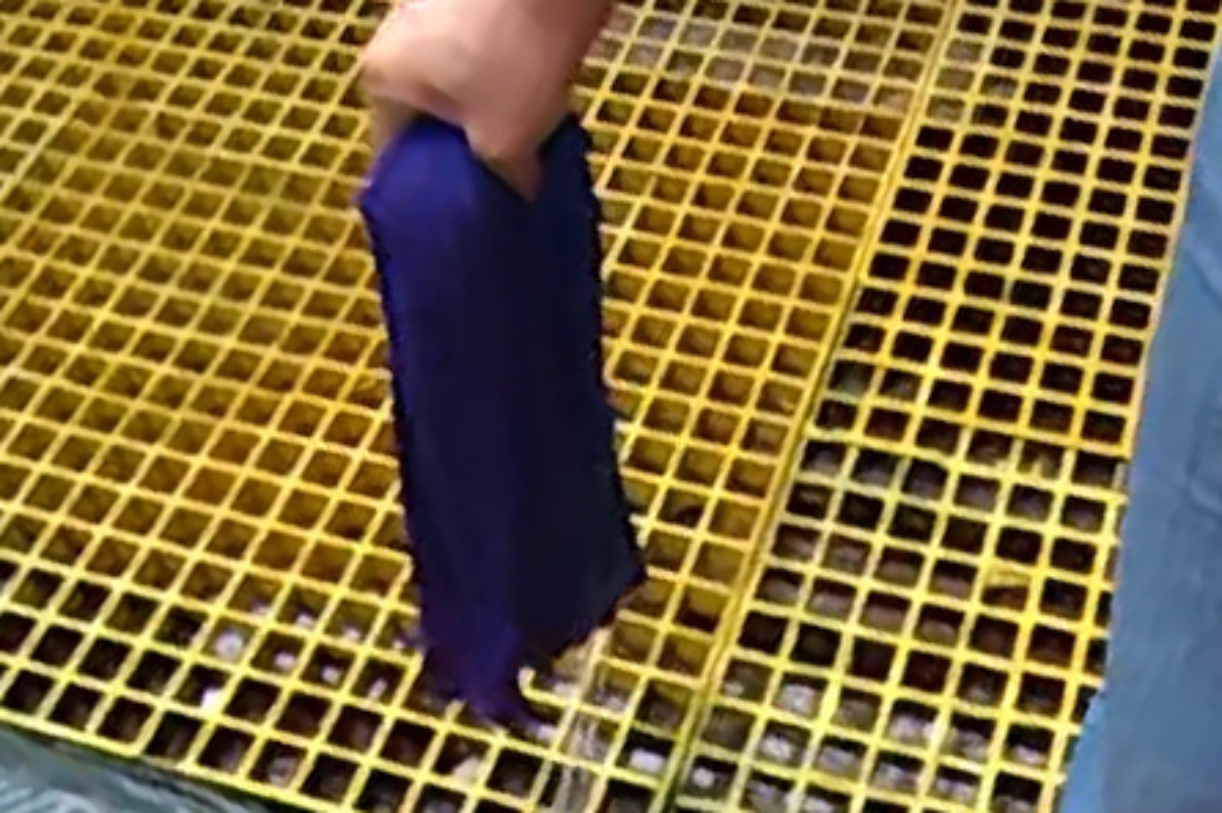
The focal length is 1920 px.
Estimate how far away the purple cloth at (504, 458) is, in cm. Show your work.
Endpoints: (431, 118), (516, 724)
Real size ≈ 24.8 cm
Size in the image = √((516 - 431)² + (724 - 118)²) = 612 px
Depth = focal length × real size / size in the image = 1920 × 24.8 / 612 = 77.8 cm
